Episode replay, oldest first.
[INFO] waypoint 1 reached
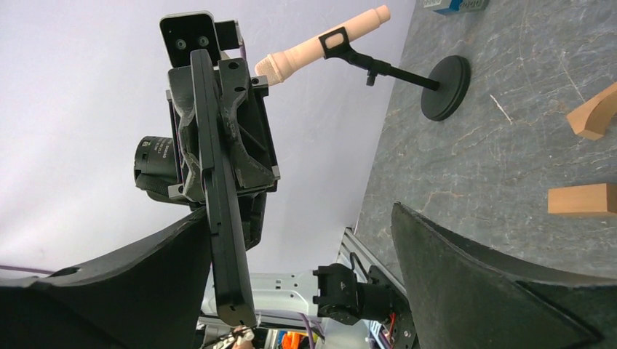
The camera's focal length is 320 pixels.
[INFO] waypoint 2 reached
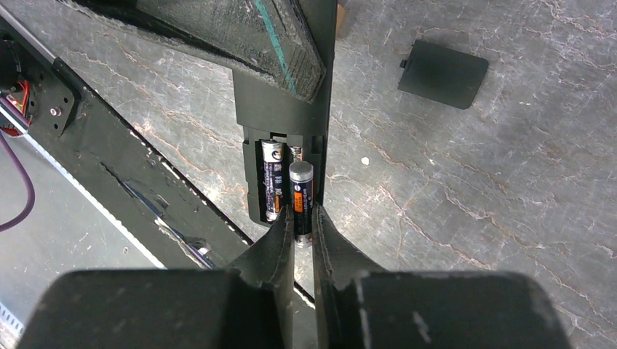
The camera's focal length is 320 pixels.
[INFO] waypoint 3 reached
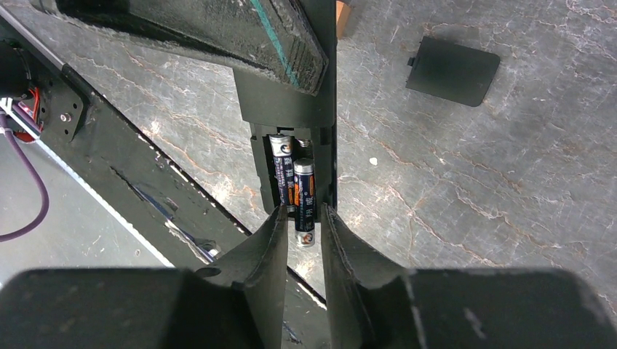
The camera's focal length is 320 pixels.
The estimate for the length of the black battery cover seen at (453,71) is 6.1cm.
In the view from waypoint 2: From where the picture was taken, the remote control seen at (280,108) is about 12.1cm away.
